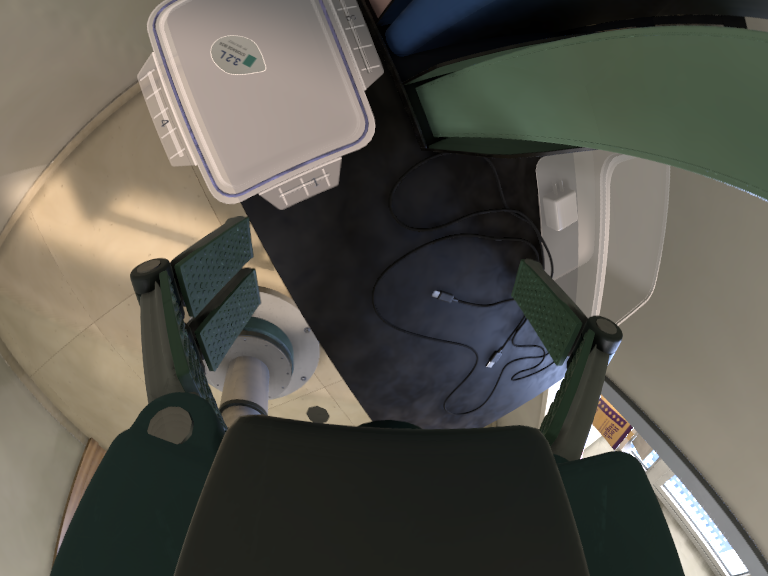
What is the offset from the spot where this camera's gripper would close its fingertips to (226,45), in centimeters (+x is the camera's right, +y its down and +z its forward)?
(-14.1, -20.5, 0.1)

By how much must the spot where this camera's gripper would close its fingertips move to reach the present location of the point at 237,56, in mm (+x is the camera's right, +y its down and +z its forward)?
(-131, -194, 10)

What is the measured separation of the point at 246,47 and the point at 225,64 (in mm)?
24

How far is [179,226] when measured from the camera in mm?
837

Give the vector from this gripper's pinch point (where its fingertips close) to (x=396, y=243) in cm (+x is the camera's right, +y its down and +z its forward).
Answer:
(1.2, -3.7, 14.6)

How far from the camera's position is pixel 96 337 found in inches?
34.67

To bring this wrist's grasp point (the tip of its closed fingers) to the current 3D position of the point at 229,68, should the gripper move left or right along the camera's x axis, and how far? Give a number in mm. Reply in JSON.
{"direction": "left", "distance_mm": 138}

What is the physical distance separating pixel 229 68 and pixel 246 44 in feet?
0.089

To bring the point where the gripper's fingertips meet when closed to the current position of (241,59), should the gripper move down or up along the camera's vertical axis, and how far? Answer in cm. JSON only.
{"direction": "up", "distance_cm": 19.1}

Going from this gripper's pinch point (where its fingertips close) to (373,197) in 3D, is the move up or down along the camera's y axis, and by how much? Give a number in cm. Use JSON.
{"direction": "up", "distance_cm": 8.0}

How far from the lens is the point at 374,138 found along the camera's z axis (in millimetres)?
264

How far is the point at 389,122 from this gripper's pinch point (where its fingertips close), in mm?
172

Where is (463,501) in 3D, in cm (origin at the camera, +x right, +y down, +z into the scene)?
(0.6, 1.6, 1.8)

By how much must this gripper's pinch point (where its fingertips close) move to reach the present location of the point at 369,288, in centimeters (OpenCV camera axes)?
(-1.8, 1.2, 16.2)

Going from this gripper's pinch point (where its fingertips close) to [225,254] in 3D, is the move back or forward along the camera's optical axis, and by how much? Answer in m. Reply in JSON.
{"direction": "back", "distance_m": 0.038}

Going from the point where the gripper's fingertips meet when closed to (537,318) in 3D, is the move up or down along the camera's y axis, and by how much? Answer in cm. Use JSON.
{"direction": "down", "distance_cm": 2.8}

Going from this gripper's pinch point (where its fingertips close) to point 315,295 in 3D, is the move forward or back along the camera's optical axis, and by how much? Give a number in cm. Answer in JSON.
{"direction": "forward", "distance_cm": 14.8}

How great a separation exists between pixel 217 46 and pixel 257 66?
0.155ft

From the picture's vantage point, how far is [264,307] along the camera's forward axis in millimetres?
1011

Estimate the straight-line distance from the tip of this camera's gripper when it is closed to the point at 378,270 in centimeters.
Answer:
15.5
